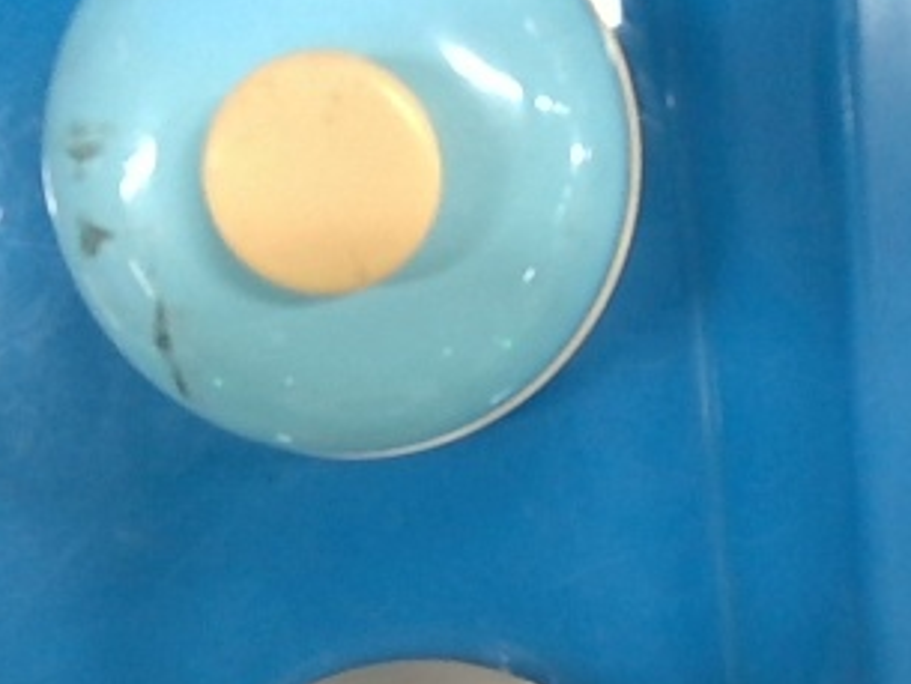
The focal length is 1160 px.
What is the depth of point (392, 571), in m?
0.149
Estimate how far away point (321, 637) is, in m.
0.151
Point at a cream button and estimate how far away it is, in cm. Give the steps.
Position in the image: (321, 147)
Edges: (322, 52), (322, 294)
Apparent size = 294 - 52 = 242 px
Physical size ≈ 1.9 cm
Distance from the camera = focal length * physical size / apparent size = 1160 * 1.9 / 242 = 9.1 cm
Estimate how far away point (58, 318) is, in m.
0.140
